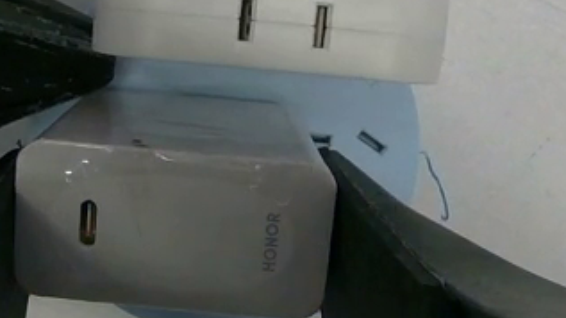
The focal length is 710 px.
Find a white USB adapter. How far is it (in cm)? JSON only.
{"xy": [265, 20], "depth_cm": 11.6}
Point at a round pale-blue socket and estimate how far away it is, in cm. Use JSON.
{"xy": [381, 131], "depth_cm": 18.2}
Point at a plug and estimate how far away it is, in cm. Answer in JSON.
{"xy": [175, 208], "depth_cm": 12.0}
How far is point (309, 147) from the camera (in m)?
0.129
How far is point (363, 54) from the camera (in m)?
0.117
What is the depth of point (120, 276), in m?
0.122
